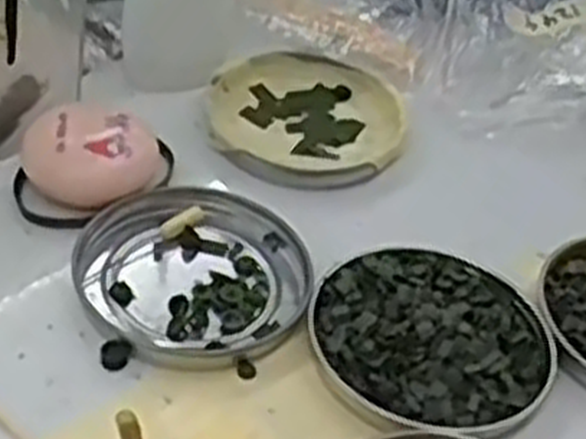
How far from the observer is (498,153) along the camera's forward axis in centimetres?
46.1

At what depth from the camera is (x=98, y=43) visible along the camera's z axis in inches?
18.67

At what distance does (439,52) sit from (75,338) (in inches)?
8.49

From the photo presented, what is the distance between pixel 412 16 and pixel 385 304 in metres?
0.177

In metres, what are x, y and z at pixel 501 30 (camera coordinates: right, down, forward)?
(0.091, -0.082, 0.487)

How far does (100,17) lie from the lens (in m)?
0.484

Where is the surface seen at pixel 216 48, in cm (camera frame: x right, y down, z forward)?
(-3.2, -7.2, 45.8)

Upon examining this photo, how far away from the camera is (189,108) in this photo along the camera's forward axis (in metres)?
0.447

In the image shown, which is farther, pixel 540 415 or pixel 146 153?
pixel 146 153

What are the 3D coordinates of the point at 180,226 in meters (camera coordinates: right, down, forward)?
(-0.040, 0.003, 0.391)

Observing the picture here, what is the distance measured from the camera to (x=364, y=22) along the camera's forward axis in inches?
18.97

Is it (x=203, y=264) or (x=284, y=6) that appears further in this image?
(x=284, y=6)

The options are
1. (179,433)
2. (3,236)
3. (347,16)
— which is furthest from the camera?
(347,16)

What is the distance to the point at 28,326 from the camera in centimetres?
35.4

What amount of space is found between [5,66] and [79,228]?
64mm

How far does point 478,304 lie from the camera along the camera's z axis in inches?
14.69

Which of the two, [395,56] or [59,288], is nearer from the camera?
[59,288]

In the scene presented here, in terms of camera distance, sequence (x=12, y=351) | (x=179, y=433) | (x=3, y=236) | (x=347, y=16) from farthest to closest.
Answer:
(x=347, y=16)
(x=3, y=236)
(x=12, y=351)
(x=179, y=433)

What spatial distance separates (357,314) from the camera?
1.190ft

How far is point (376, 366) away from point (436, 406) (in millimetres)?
22

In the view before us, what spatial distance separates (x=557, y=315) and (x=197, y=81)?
17.3 cm

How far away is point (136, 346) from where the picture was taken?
35.0 centimetres
